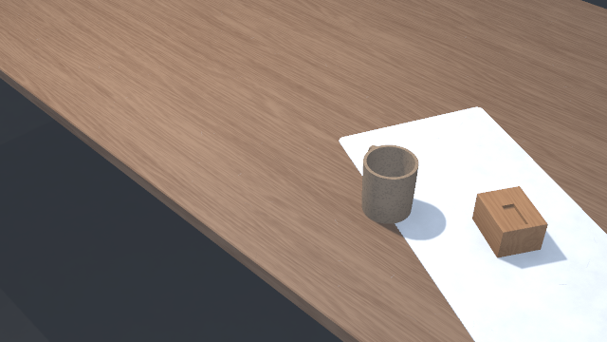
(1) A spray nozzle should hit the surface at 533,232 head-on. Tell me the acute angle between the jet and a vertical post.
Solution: Approx. 89 deg.
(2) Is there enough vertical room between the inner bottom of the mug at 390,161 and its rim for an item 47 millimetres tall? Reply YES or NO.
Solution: YES.
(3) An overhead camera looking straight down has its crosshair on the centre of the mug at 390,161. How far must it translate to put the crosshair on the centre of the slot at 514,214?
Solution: Approx. 189 millimetres.
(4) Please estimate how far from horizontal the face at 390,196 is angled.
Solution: Approx. 89 deg.
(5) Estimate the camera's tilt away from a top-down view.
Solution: Approx. 51 deg.
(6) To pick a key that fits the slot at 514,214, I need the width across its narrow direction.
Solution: Approx. 19 millimetres.
